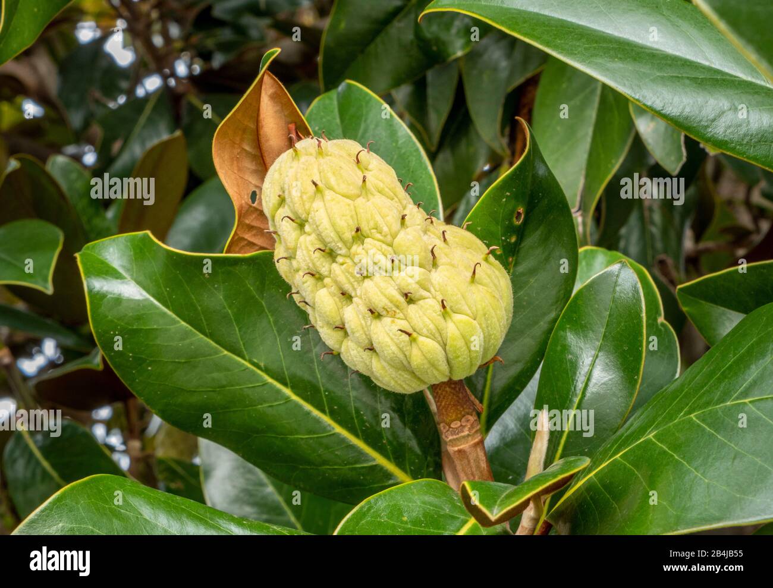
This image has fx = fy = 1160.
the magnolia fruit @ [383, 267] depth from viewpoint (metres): 0.344
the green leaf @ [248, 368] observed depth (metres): 0.388
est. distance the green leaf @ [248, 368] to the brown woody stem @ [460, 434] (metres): 0.075
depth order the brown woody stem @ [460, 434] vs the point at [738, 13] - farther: brown woody stem @ [460, 434]
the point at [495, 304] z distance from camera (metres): 0.353
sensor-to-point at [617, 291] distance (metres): 0.390
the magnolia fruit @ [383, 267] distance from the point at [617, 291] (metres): 0.092
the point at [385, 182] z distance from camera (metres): 0.353
